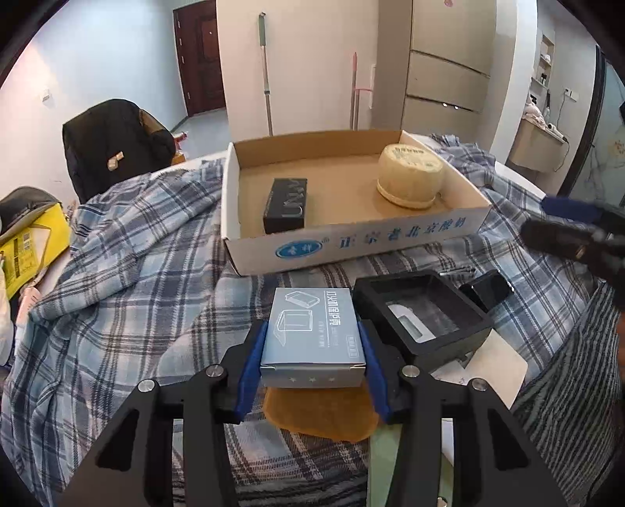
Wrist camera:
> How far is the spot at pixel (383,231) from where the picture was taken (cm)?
16.8 cm.
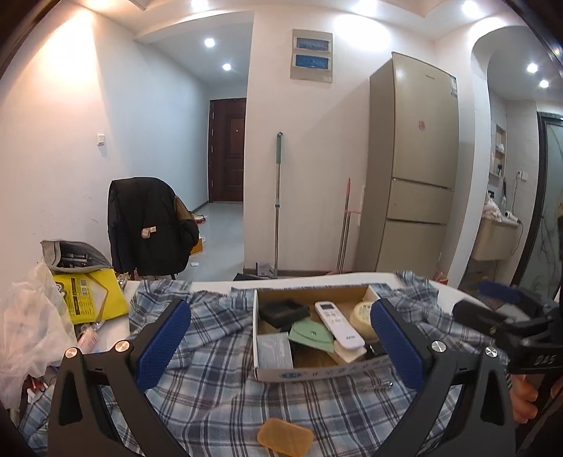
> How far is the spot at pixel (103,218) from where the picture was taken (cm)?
142.3 cm.
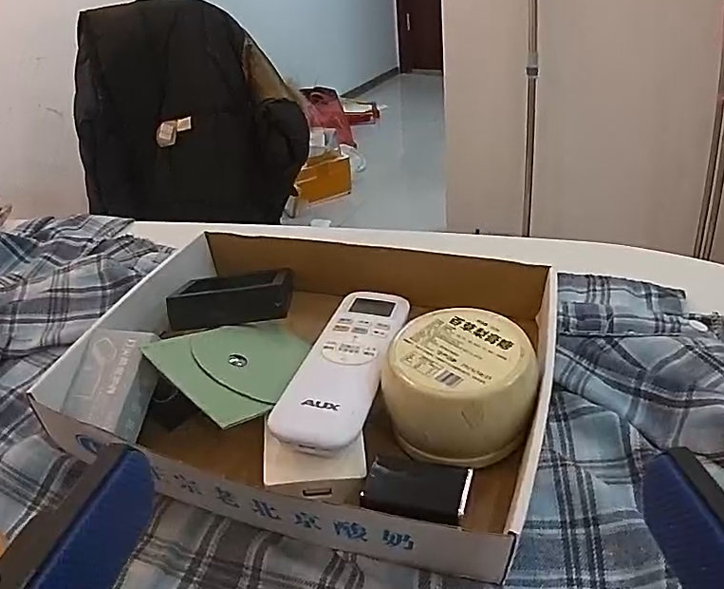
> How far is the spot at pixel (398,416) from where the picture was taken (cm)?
25.2 cm.
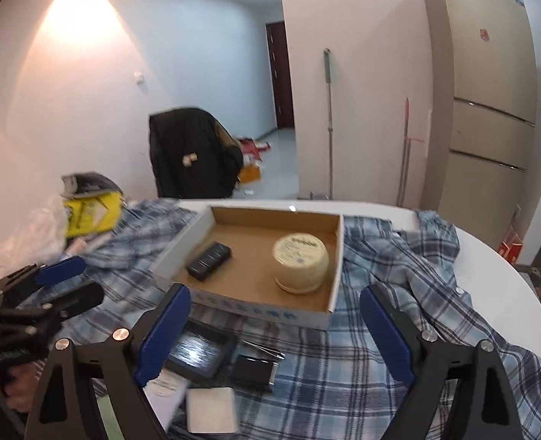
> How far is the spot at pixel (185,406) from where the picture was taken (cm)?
16.5 cm.
